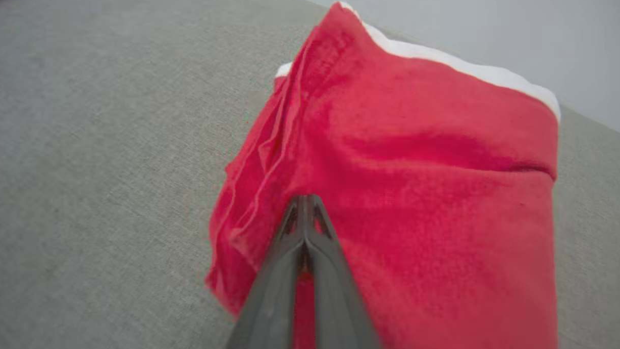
<question>The spot at pixel (147,135): how much farther than the spot at pixel (342,32)? Tell me briefly.</question>
<answer>Just about 24 mm.</answer>
<question>The spot at pixel (216,100): how much farther than the spot at pixel (415,86)? Tell me briefly.</question>
<answer>Just about 44 mm.</answer>
<question>The spot at pixel (119,134): how much farther than the spot at pixel (299,99)? Tell me briefly.</question>
<answer>Just about 34 mm.</answer>
<question>Find the depth of the spot at pixel (189,144). Tell me briefly.</question>
<answer>The depth is 152 mm.</answer>
